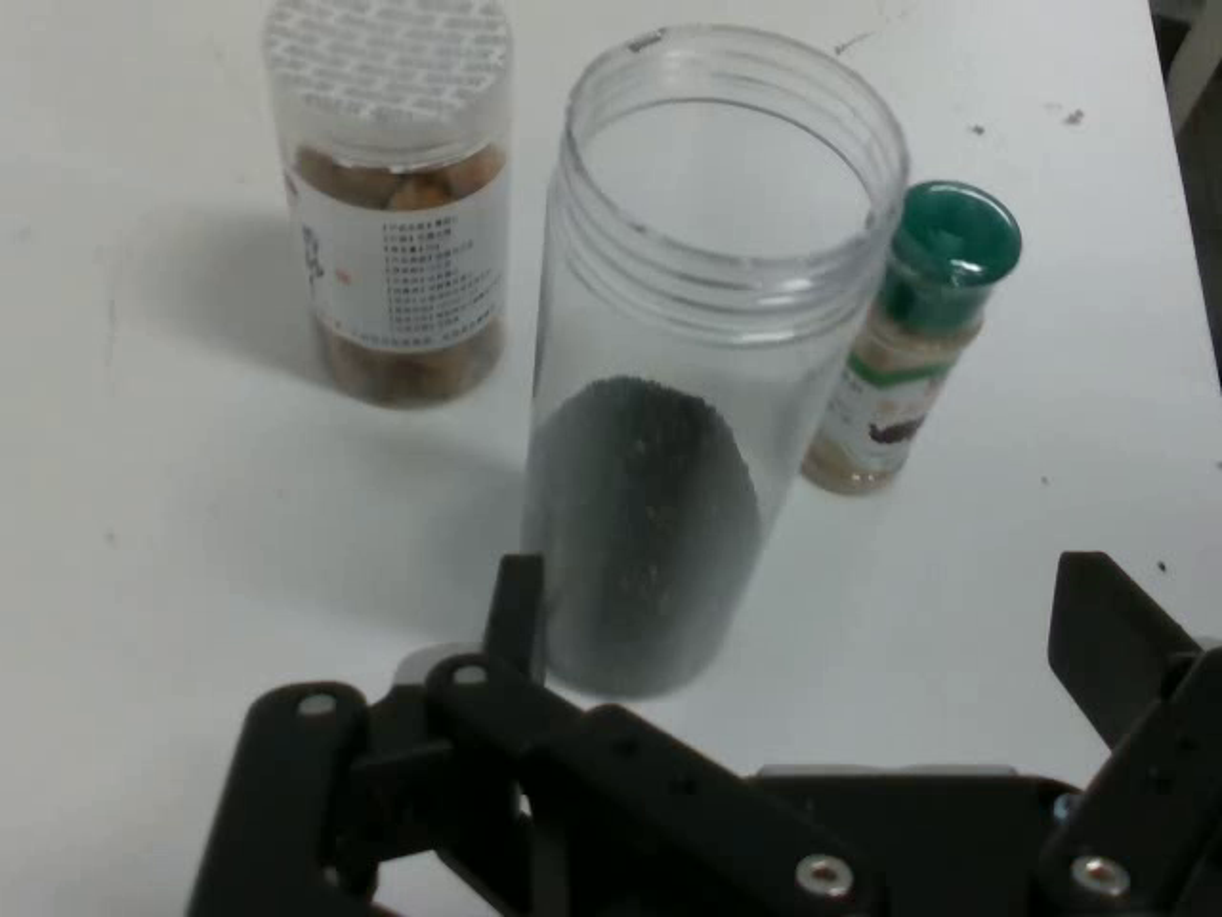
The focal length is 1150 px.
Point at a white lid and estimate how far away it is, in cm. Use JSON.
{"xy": [384, 81], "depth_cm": 29.2}
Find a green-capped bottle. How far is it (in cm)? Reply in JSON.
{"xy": [957, 243], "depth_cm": 30.5}
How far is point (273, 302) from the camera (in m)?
0.40
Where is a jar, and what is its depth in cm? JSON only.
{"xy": [732, 172], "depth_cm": 21.5}
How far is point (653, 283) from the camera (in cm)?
20.1
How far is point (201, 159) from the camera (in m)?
0.43
